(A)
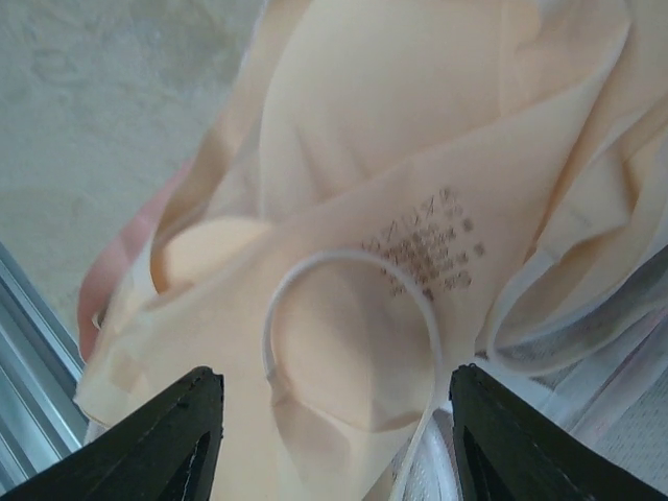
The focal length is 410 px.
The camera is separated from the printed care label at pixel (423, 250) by 12.8 cm.
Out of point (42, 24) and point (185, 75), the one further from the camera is point (42, 24).
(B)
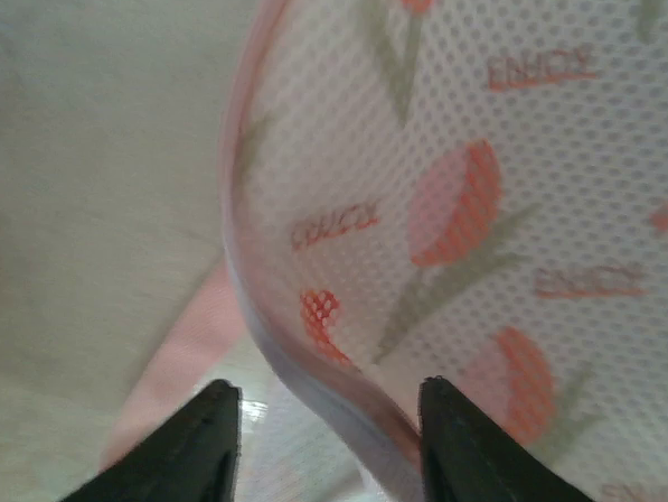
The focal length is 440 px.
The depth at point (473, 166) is 10.8 cm.
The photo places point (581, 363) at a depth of 10.7 cm.
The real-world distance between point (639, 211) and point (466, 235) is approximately 4.1 cm.
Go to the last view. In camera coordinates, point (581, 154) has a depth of 10.6 cm.
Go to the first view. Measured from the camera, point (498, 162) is 12.0 cm away.
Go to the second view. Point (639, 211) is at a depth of 10.5 cm.
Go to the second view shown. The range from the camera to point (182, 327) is 14.2 cm.
